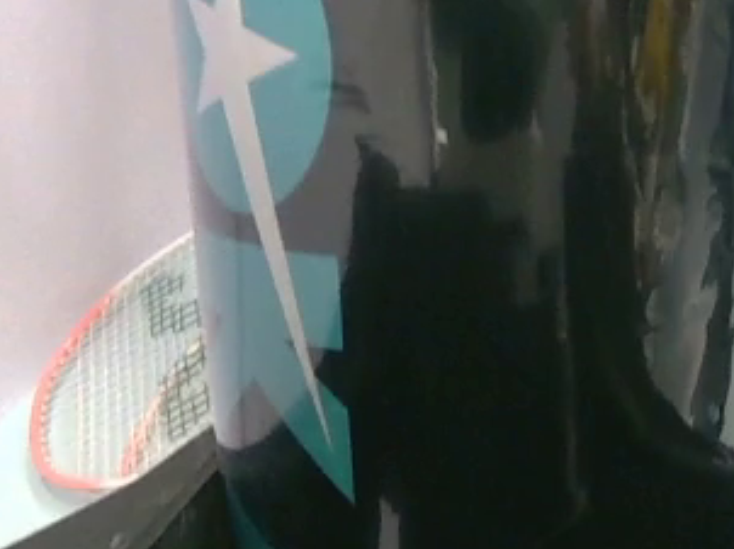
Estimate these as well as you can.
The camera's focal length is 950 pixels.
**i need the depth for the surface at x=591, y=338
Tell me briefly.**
Depth: 8.9 centimetres.

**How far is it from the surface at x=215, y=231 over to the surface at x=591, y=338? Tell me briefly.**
Somewhere around 4.0 centimetres.

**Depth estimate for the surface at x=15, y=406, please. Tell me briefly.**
Maybe 68.4 centimetres.

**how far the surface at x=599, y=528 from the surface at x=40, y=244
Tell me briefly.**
62.1 centimetres

